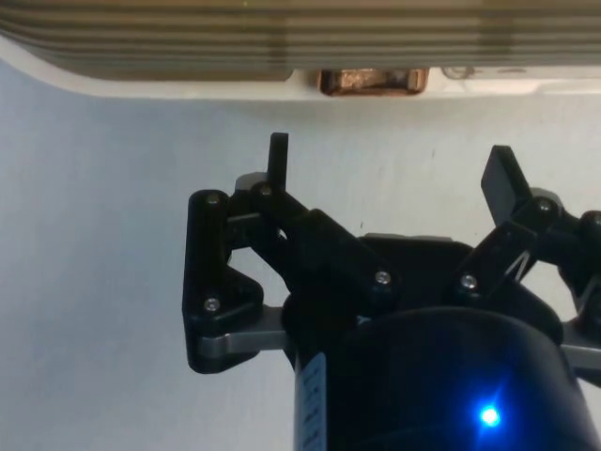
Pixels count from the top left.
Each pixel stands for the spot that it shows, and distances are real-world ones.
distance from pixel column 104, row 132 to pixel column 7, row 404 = 250 millimeters
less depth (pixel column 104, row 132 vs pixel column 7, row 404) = Pixel column 104, row 132
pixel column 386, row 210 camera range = 417 millimeters
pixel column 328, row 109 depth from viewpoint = 388 millimeters
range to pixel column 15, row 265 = 426 millimeters
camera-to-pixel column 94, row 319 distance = 445 millimeters
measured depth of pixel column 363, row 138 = 396 millimeters
